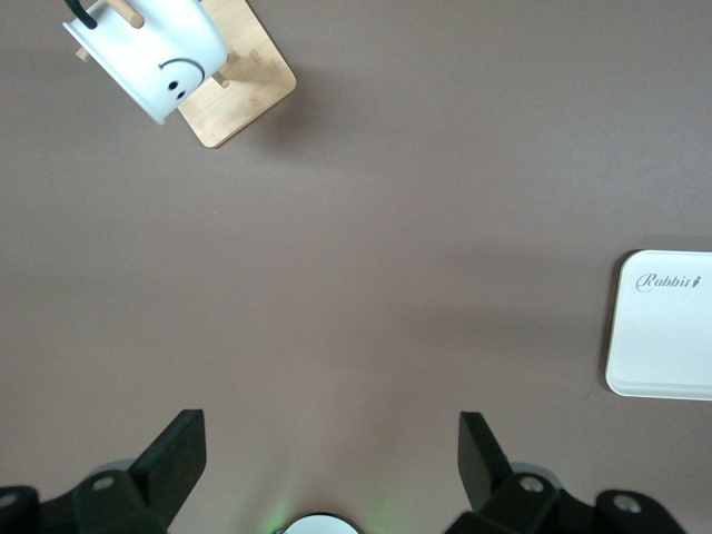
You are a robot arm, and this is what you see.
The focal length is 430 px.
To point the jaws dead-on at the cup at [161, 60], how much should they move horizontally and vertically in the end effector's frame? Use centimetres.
To center the cup at [161, 60] on the tool axis, the gripper moves 13.8 centimetres to the left and 20.6 centimetres up.

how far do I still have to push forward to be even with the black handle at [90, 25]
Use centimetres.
Something like 15.4 centimetres.

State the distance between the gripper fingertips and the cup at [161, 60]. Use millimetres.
The gap is 303 millimetres.

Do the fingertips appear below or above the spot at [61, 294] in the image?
The fingertips appear below the spot at [61, 294] in the image.

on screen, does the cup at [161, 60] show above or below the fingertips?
The cup at [161, 60] appears above the fingertips in the picture.

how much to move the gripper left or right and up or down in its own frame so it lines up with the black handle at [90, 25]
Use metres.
Go 0.177 metres to the left and 0.222 metres up.

